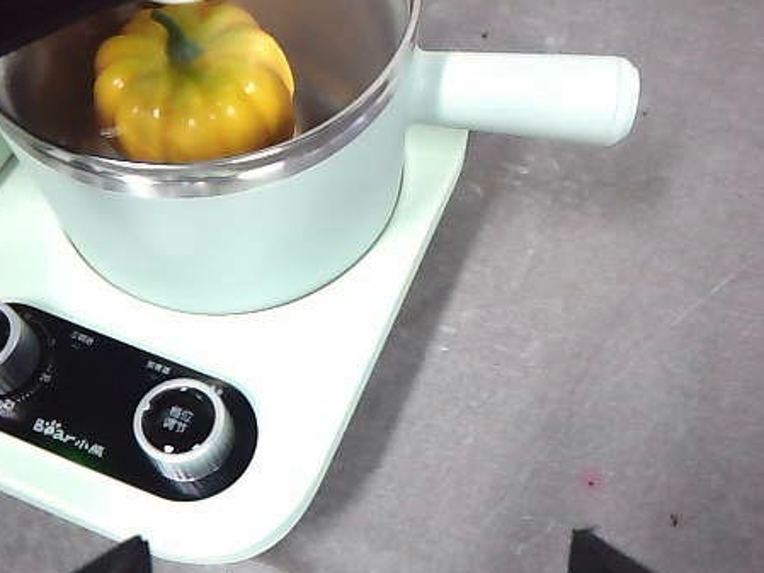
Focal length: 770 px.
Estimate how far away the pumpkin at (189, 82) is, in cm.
30.8
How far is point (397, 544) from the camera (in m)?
0.332
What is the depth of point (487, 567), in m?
0.328
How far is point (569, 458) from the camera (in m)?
0.348
